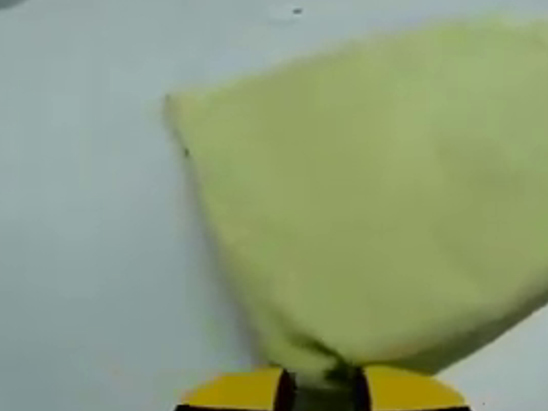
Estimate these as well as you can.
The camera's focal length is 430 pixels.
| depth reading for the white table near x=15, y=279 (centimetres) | 18 |
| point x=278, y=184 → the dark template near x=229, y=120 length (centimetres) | Not in the image |
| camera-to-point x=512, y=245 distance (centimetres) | 15 |
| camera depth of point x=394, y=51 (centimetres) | 28 |
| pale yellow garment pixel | x=453, y=188 |
